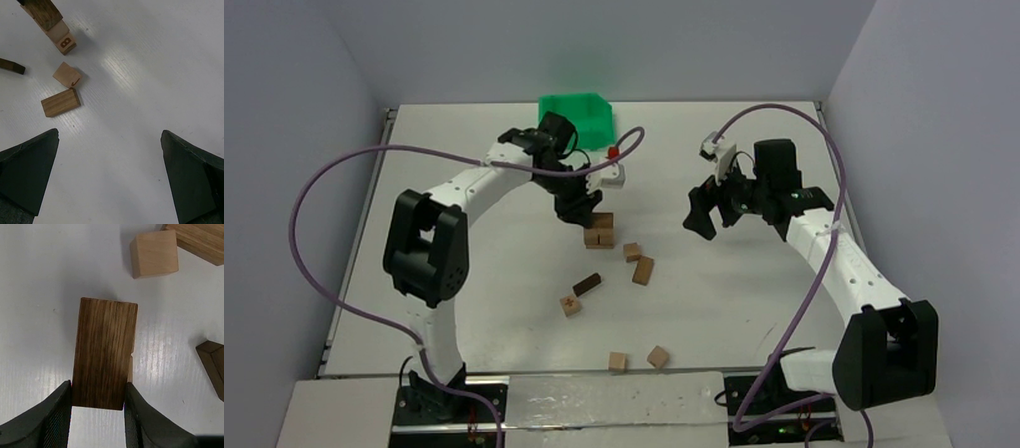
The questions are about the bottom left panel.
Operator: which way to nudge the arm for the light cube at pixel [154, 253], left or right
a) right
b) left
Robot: a)
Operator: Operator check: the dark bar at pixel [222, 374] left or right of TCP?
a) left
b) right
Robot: b)
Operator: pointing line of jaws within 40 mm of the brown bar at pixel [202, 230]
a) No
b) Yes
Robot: a)
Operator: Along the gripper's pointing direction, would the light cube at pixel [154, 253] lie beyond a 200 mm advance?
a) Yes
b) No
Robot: b)
